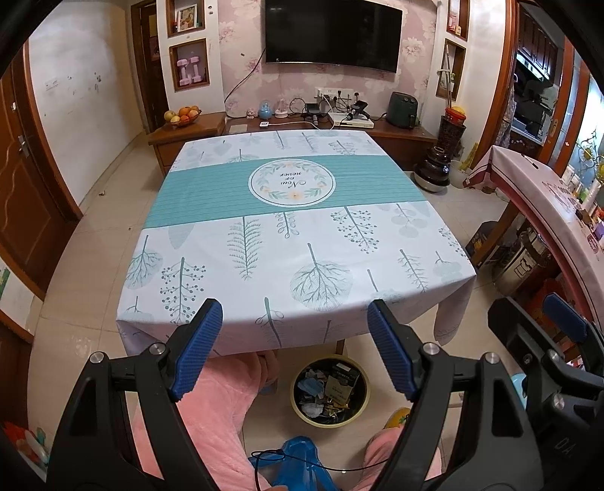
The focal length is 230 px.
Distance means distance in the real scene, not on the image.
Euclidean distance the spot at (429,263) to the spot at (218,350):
44.3 cm
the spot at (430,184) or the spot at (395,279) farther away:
the spot at (430,184)
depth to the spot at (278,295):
35.2 cm
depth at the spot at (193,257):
39.2 cm
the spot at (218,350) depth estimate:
39.7 cm
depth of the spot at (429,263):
40.2 cm
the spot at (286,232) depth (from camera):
44.6 cm
